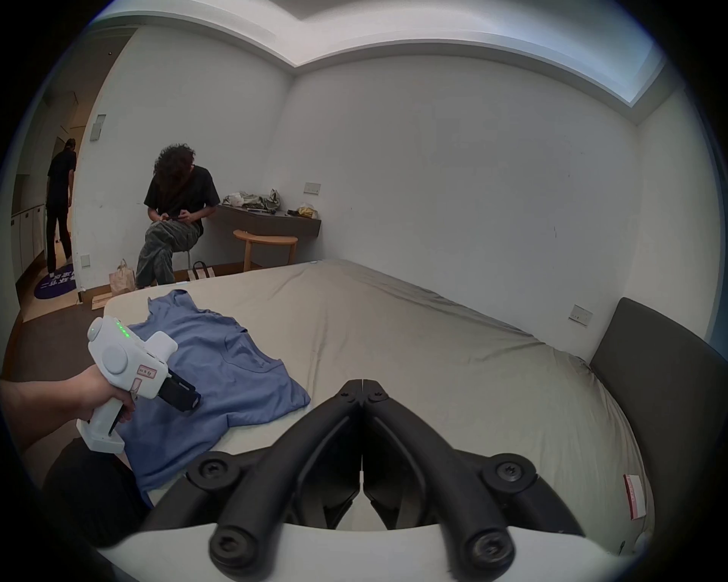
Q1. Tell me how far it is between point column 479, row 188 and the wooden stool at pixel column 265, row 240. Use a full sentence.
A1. The distance of point column 479, row 188 from the wooden stool at pixel column 265, row 240 is about 1317 millimetres.

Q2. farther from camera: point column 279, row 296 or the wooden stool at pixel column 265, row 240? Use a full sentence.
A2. Of point column 279, row 296 and the wooden stool at pixel column 265, row 240, the more remote from the camera is the wooden stool at pixel column 265, row 240.

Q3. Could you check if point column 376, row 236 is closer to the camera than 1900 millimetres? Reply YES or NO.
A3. YES

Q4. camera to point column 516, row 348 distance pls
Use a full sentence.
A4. The camera is separated from point column 516, row 348 by 858 millimetres.

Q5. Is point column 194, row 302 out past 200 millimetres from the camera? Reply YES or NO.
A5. YES

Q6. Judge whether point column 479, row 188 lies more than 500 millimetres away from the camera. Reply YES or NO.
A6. YES

